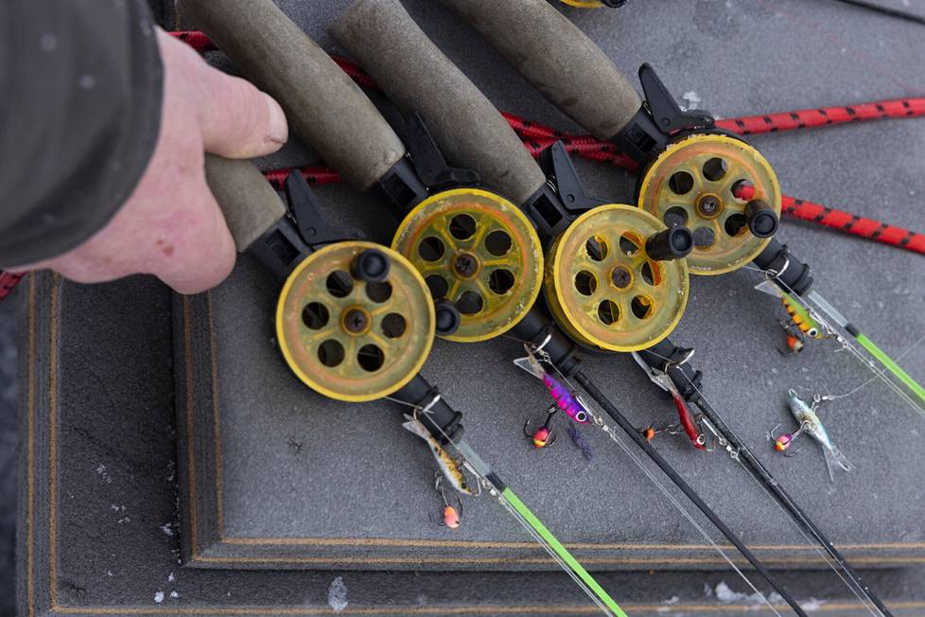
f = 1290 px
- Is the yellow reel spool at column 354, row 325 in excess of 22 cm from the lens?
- Yes
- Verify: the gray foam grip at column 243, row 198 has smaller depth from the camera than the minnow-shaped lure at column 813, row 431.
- Yes
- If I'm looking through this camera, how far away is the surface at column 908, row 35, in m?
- 0.66 m, roughly.
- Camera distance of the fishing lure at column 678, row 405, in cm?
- Approximately 56 cm.
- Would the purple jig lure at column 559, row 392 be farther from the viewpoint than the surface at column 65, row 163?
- Yes
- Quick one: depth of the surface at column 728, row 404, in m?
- I'd estimate 0.58 m.
